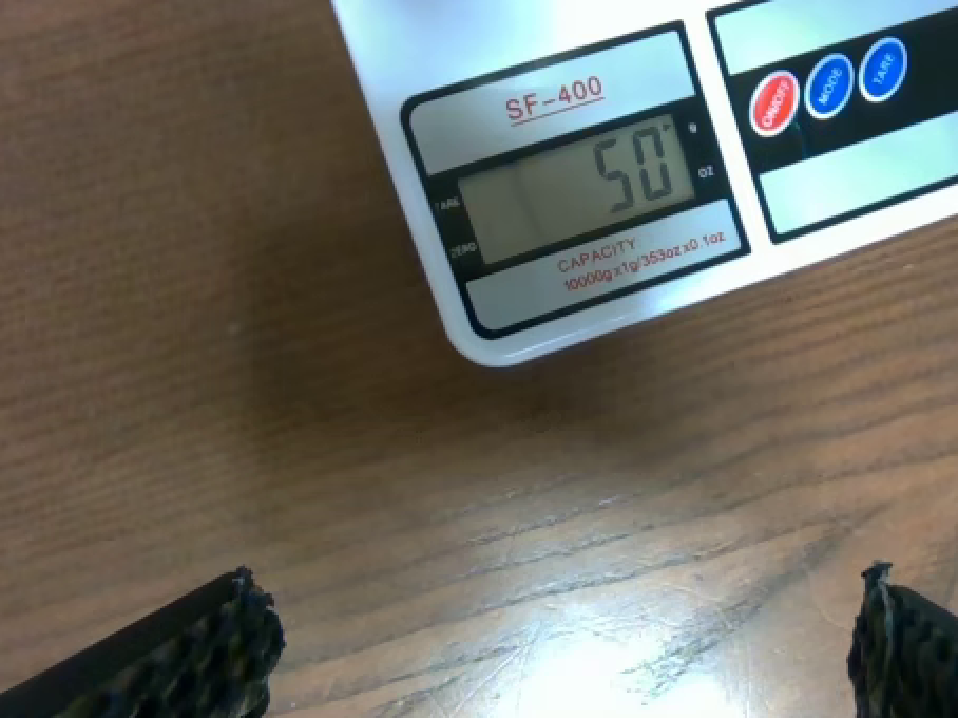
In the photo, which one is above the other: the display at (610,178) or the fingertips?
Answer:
the display at (610,178)
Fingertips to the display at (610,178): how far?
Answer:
around 3.9 inches
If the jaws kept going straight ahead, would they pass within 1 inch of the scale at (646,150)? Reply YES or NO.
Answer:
NO
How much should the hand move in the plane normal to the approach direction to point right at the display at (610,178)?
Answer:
right 0.4 inches and up 1.8 inches
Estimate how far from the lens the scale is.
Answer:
around 6.1 inches
